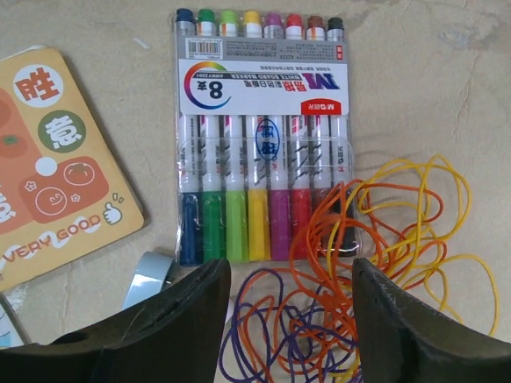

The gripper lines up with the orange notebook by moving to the left.
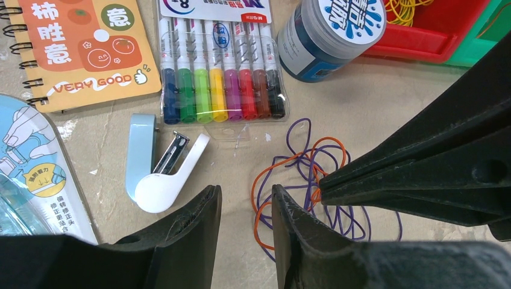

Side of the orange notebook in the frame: left.
